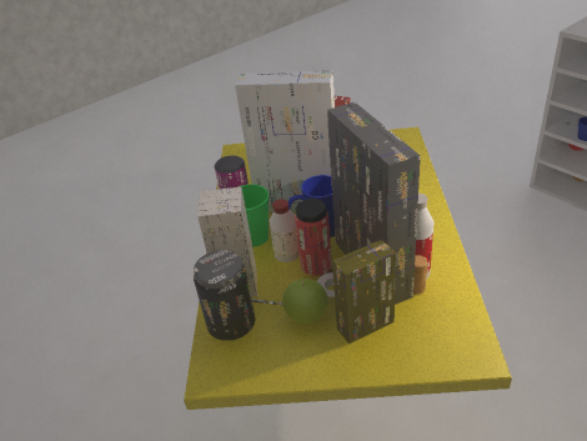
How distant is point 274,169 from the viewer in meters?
1.21

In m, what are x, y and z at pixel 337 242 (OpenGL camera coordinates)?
(0.090, -0.045, -1.173)

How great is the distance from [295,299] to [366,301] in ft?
0.40

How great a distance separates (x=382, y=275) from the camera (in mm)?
920

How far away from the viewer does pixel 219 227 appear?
98.0cm

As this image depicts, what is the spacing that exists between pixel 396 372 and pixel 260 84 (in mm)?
577

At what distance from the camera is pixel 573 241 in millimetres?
2325

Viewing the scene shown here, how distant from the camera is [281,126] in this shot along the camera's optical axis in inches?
45.23

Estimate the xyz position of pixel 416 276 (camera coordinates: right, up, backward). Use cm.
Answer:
(21.7, -9.9, -102.4)

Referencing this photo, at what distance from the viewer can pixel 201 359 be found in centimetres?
98.0

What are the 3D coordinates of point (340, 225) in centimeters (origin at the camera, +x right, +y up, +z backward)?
(9.1, -1.0, -112.6)

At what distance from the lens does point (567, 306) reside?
2064mm

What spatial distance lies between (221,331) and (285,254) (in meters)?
0.23

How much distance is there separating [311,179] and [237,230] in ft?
0.87

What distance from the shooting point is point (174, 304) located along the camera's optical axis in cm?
225.9

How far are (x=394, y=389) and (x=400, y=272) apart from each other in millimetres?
197

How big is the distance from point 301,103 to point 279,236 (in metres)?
0.26

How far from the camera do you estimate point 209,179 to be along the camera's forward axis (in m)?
2.94
